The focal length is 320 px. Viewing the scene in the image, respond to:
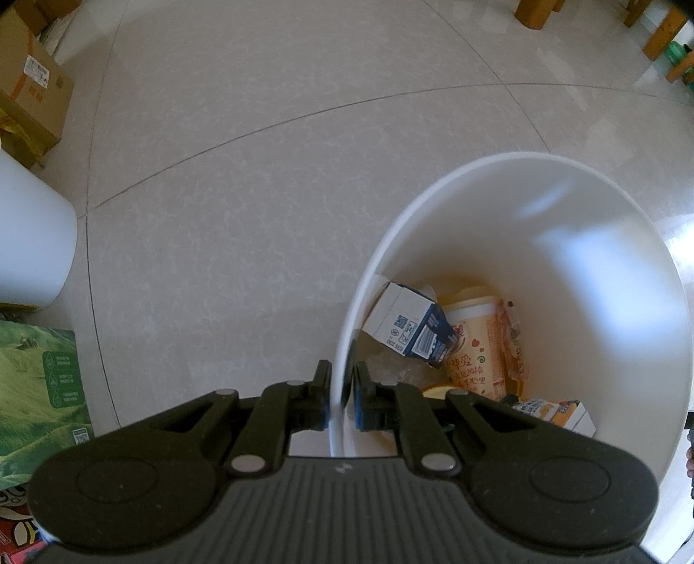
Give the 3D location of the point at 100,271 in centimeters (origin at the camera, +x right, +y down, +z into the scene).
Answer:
(-34.6, -2.3, 35.9)

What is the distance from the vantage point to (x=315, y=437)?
1.066ft

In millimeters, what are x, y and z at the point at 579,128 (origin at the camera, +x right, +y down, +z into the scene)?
(448, -304, 435)

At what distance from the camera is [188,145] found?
1.298ft

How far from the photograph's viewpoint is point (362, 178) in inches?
15.43

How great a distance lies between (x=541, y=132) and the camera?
425 mm

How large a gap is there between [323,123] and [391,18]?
0.34 metres

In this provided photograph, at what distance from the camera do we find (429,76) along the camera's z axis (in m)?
0.43

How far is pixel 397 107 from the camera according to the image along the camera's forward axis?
416 millimetres

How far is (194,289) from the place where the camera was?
14.16 inches

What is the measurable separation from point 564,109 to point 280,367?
66.5cm

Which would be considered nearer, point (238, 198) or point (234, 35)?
point (238, 198)

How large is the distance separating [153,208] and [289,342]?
26.4 centimetres

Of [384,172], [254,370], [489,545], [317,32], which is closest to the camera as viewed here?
[489,545]

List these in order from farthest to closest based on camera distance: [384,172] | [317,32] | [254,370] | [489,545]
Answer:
[317,32] → [384,172] → [254,370] → [489,545]

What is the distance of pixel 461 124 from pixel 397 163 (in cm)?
13.4

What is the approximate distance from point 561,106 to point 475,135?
0.26 m

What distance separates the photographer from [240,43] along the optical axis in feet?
1.44

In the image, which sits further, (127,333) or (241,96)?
(241,96)

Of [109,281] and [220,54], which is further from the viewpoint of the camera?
[220,54]

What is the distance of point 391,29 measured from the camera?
45.6cm

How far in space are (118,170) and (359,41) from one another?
45.9 centimetres

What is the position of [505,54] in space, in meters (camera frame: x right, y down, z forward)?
(0.324, -0.471, 0.461)
